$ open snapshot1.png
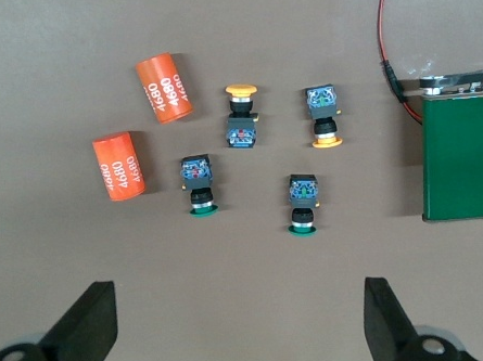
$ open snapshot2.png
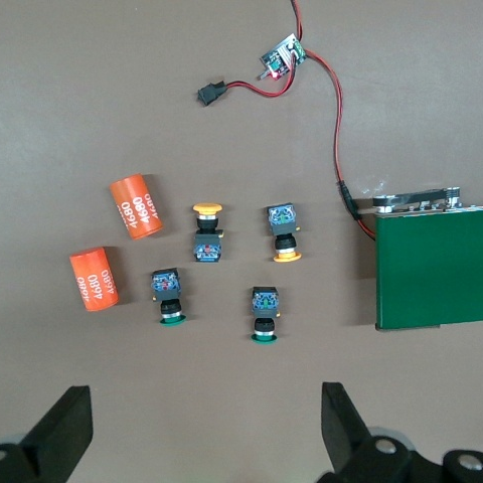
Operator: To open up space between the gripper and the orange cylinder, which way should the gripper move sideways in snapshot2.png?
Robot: right
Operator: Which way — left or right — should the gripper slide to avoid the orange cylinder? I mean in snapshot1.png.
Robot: right
